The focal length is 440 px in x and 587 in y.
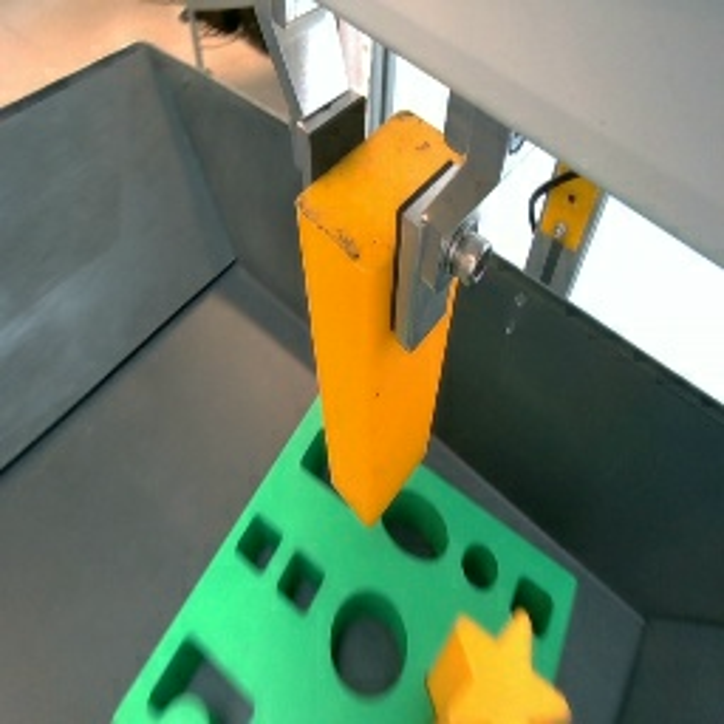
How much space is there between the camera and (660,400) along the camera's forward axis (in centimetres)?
29.4

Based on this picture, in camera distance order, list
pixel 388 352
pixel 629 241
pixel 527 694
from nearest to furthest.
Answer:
1. pixel 388 352
2. pixel 527 694
3. pixel 629 241

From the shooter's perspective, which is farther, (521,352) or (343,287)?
(521,352)

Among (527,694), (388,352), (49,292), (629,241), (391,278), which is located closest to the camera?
(391,278)

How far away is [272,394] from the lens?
1.483 feet

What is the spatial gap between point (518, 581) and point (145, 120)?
51.1 cm

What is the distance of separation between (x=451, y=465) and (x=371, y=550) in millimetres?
122

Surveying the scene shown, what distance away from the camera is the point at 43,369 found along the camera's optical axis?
42.6 cm

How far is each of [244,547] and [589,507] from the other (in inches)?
10.85

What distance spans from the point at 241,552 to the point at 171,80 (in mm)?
403

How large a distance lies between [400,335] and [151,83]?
1.587ft

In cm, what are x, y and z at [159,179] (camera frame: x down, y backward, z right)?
(-15.5, -49.7, -22.0)

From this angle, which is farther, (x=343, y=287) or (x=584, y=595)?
(x=584, y=595)

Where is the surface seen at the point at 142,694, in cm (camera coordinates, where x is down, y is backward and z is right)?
(16.1, -28.2, -13.6)

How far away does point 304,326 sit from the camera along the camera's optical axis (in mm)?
494

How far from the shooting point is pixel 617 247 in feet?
1.152

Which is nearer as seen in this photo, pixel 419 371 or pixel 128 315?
pixel 419 371

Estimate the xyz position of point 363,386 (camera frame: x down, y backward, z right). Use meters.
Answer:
(0.007, -0.171, 0.004)

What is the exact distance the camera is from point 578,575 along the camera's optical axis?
37.0cm

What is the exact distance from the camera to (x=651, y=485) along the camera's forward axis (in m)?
0.316

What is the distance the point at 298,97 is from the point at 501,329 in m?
0.259

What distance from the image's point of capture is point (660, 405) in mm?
295

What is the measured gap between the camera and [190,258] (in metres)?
0.509
